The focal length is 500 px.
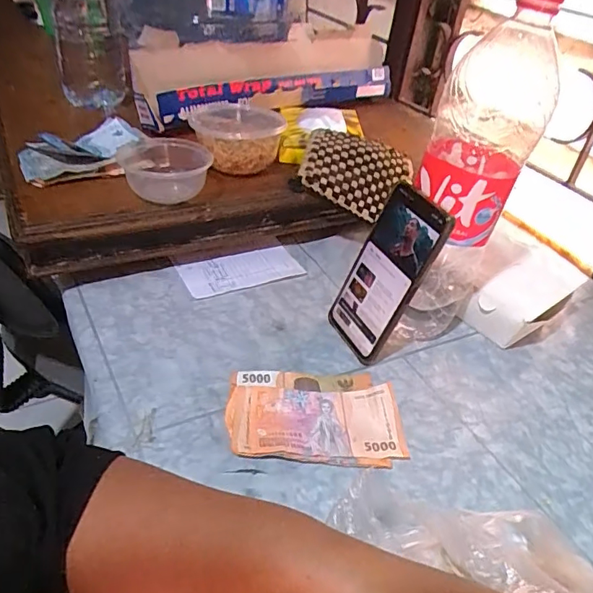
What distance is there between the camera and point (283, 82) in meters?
0.744

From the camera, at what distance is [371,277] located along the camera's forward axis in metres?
0.487

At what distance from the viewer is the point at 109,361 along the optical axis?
1.501 ft

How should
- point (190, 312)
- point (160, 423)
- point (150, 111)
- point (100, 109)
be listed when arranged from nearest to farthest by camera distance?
point (160, 423), point (190, 312), point (150, 111), point (100, 109)

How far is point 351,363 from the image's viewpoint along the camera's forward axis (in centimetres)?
49.4

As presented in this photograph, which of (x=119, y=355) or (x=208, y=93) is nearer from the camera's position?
(x=119, y=355)

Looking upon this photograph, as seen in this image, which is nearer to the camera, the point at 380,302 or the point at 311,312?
the point at 380,302

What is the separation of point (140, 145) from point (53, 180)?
0.103 metres

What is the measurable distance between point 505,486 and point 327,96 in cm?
63.6

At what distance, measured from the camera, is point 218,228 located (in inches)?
22.71

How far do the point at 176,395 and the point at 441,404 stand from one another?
0.798 feet

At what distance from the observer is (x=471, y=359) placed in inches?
20.32

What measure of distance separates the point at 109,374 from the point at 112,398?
0.026 m

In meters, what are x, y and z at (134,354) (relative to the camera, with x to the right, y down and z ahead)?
(-0.153, 0.054, 0.467)

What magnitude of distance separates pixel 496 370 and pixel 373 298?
15.1 centimetres

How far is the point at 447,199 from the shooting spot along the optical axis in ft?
1.406

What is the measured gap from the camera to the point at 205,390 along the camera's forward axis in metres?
0.442

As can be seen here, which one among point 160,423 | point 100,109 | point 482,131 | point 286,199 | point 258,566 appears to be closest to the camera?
point 258,566

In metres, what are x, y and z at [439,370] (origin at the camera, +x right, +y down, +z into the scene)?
(0.144, 0.074, 0.499)

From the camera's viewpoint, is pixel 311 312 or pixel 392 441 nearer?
pixel 392 441

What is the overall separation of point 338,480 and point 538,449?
18.5 cm

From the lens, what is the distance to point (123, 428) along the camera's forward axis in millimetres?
406

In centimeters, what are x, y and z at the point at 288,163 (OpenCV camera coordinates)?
(-1.1, -17.6, 65.5)
